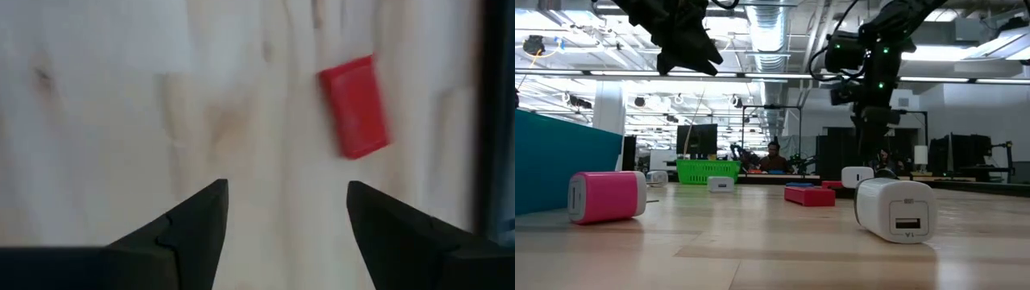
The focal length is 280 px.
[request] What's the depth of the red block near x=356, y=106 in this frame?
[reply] ~0.179 meters
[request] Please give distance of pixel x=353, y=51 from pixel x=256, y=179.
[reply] ~0.110 meters
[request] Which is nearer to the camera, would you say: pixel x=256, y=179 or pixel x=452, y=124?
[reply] pixel x=256, y=179
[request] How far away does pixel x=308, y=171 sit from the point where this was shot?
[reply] ~0.193 meters
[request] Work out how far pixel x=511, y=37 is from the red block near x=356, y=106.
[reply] ~0.150 meters
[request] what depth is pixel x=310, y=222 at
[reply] ~0.199 meters
